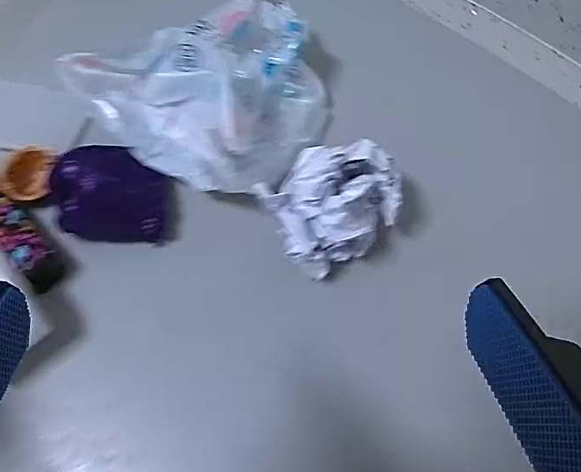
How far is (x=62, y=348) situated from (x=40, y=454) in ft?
0.188

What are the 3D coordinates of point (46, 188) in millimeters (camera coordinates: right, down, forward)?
(-138, -24, 280)

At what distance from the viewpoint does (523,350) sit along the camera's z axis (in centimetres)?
9.4

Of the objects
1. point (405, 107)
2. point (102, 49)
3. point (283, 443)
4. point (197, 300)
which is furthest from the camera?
point (102, 49)

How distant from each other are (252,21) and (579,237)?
0.744ft

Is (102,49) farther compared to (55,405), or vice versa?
(102,49)

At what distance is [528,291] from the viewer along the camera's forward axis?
0.832ft

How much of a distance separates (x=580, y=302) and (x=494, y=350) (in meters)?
0.178

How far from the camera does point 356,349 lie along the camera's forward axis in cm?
24.7

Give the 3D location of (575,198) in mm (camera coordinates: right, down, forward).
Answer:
(163, -16, 274)

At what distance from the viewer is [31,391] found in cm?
24.0

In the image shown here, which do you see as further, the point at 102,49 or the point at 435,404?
the point at 102,49

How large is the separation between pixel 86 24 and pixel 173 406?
0.288 metres

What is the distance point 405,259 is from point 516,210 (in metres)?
0.070

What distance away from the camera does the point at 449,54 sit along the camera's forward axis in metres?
0.327

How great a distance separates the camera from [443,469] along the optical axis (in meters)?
0.219

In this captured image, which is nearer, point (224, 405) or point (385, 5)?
point (224, 405)

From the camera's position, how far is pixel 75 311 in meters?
0.259

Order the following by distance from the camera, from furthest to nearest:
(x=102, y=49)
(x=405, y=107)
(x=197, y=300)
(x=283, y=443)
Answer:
1. (x=102, y=49)
2. (x=405, y=107)
3. (x=197, y=300)
4. (x=283, y=443)

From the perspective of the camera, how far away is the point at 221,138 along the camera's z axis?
0.831 feet

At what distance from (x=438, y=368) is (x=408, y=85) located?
174 millimetres

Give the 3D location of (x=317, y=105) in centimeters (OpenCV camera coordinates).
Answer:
(1.6, -7.6, 30.5)

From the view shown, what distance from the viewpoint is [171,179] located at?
11.60 inches
